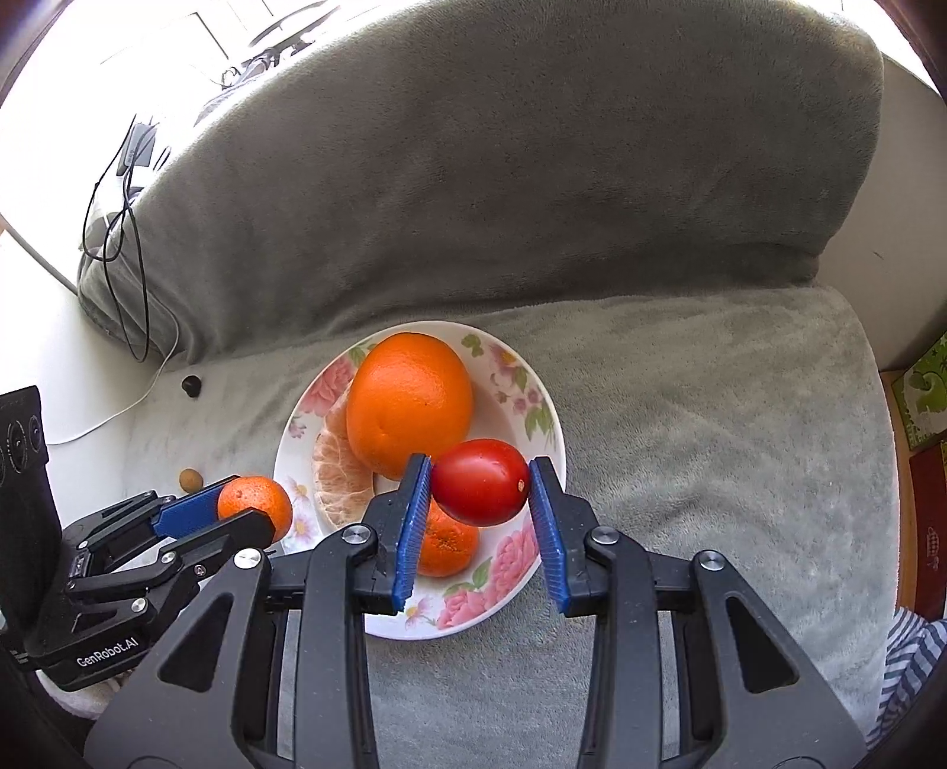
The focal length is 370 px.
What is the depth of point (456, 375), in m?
0.173
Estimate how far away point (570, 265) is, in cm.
22.0
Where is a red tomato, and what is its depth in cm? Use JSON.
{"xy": [478, 479], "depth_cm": 10.8}
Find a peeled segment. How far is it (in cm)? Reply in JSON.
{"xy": [343, 492], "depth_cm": 19.2}
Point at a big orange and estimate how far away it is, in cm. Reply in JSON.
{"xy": [412, 393], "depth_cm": 16.1}
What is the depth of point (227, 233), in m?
0.215
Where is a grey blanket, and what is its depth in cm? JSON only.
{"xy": [731, 425], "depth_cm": 16.0}
